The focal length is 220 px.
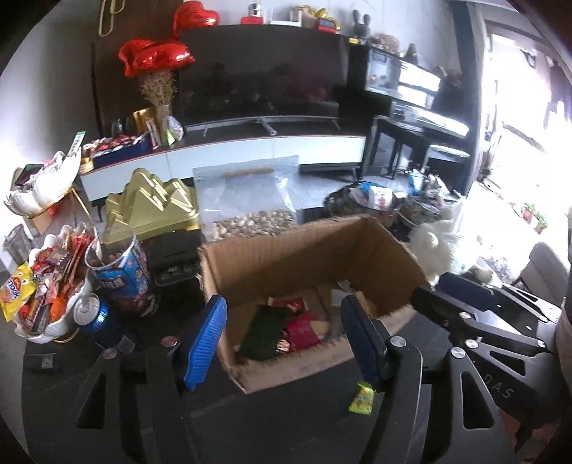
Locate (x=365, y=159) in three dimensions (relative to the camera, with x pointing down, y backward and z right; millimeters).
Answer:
(-623, -1477, 617)

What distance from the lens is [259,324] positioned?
30.5cm

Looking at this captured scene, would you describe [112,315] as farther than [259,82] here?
No

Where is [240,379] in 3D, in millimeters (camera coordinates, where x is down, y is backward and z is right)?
(127, -173, -40)

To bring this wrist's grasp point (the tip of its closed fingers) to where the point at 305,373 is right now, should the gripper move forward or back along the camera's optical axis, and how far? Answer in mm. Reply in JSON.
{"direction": "forward", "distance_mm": 119}

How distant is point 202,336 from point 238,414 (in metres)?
0.238

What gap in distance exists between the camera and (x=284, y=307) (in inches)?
12.97

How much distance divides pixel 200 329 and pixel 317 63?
171.0 centimetres

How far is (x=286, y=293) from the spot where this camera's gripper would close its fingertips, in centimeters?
23.3

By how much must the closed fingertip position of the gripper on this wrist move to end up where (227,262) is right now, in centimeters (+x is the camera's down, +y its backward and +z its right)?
(-1.0, -14.1, -7.1)

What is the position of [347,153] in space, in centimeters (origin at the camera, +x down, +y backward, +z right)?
(-63.0, -141.8, 45.5)

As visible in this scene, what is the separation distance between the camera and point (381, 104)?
113.7 cm

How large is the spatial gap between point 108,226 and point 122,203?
0.053 meters

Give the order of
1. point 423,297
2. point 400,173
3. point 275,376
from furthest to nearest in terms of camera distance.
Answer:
point 400,173 → point 275,376 → point 423,297

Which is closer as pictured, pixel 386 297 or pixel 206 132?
pixel 386 297

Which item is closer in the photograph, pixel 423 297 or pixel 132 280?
pixel 423 297

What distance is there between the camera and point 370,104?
123.8cm

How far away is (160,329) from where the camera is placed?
0.304m

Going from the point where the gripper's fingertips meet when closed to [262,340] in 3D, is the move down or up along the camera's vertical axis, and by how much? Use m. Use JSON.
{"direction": "down", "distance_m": 0.103}

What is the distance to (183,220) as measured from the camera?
0.365 metres

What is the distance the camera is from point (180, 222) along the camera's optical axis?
36.3 cm

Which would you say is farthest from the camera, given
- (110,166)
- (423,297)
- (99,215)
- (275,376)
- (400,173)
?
(400,173)

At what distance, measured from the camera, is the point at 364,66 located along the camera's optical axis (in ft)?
3.651

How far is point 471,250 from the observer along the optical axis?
0.366 metres

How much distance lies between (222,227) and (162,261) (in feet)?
0.569

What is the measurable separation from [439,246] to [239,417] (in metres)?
0.455

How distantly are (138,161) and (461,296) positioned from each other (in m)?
1.416
